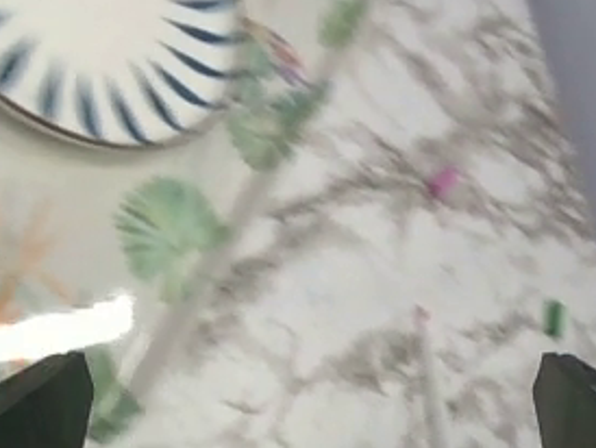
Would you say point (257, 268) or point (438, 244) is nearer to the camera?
point (257, 268)

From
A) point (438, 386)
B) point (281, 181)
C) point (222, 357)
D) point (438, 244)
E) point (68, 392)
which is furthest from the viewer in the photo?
point (438, 244)

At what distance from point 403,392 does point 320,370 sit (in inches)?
2.90

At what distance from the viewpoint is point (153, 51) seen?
1.593 ft

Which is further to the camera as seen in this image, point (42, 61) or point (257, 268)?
point (257, 268)

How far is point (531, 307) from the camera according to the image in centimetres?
69.4

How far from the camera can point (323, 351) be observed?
1.718 ft

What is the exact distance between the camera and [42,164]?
428 mm

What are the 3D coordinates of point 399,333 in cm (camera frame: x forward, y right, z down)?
(57.5, 6.9, 7.5)

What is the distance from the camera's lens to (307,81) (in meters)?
0.583

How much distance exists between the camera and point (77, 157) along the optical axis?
442mm

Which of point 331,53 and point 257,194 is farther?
point 331,53

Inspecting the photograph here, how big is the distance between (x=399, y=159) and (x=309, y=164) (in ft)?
0.315

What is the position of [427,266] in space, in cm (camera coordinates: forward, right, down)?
(61.8, 9.5, 3.1)

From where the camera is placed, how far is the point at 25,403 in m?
0.123

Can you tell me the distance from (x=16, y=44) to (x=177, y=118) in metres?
0.092

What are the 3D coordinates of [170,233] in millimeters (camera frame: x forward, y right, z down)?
(468, -69, 6)

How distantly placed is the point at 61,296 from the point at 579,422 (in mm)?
332

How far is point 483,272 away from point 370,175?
5.22 inches

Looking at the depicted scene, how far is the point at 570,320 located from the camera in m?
0.728

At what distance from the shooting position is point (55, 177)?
431mm

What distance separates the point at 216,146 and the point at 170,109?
43 mm

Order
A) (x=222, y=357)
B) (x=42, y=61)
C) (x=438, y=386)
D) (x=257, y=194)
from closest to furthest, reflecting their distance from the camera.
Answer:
1. (x=42, y=61)
2. (x=222, y=357)
3. (x=257, y=194)
4. (x=438, y=386)
